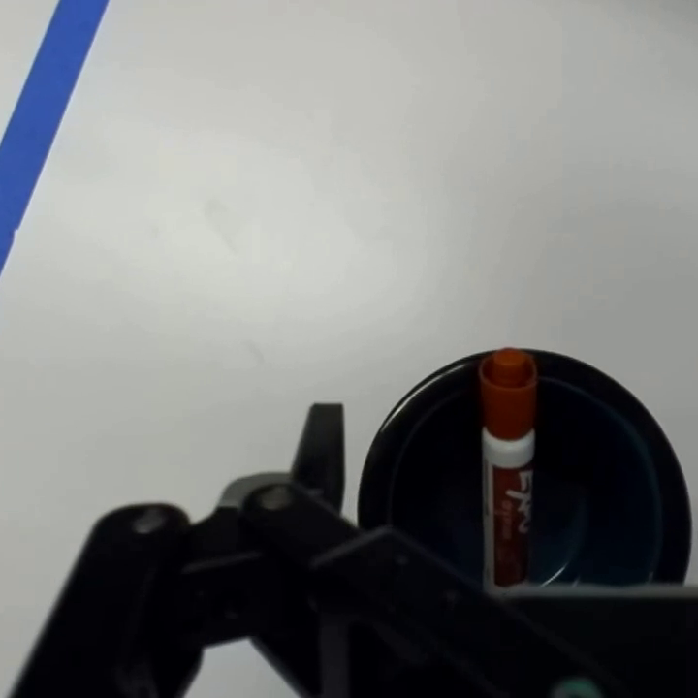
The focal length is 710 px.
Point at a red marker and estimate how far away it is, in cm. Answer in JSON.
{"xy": [505, 371], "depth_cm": 21.9}
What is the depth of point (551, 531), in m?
0.270
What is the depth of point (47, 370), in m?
0.326
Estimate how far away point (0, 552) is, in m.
0.312
